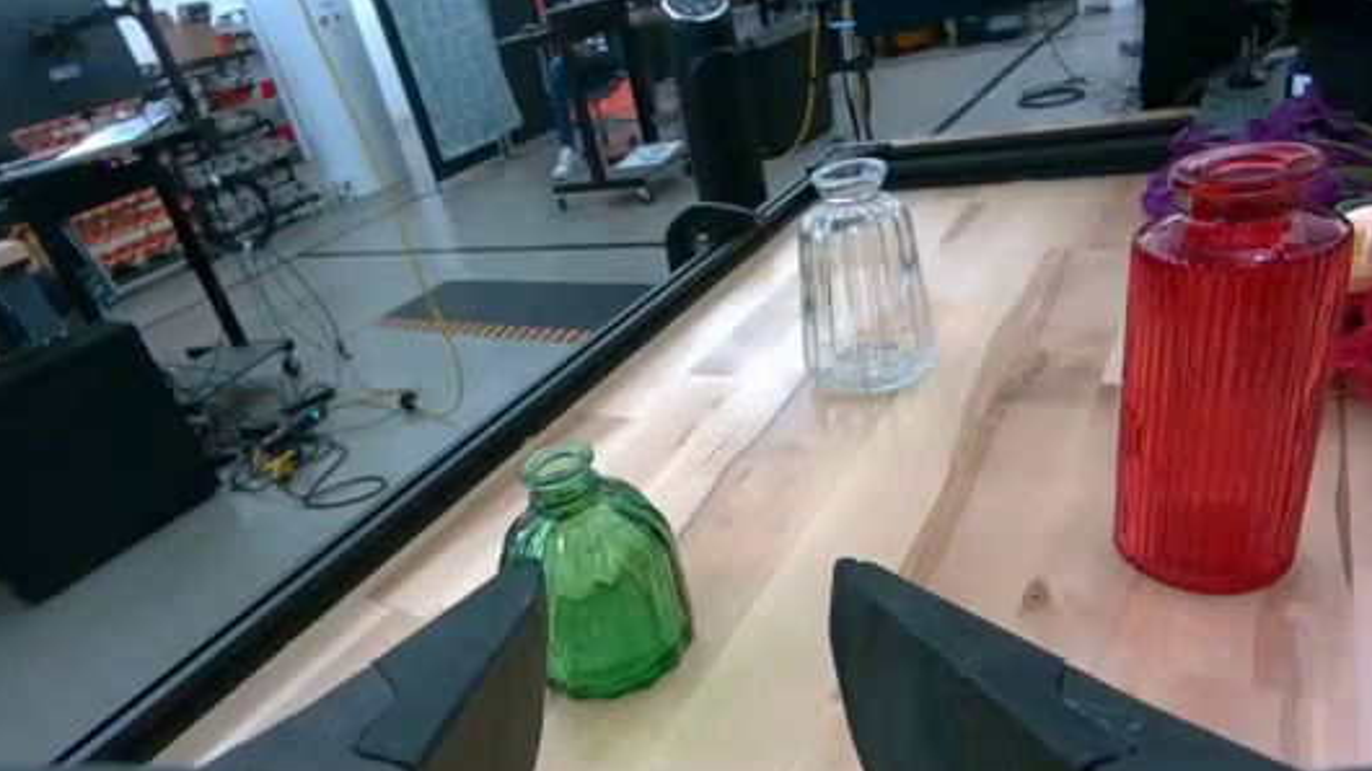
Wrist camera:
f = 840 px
(1) distance from camera to the red vase, in inches? Don't use digits.
Solution: Nine inches.
(2) Can u tell how long the red vase is
Give it in inches. Don't use digits.
Solution: Five inches.
